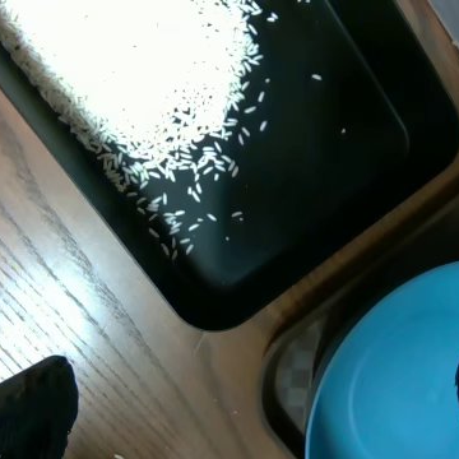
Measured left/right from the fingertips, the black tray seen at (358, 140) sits 5.9 cm to the right.
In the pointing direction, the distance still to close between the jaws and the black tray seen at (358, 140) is 18.4 cm.
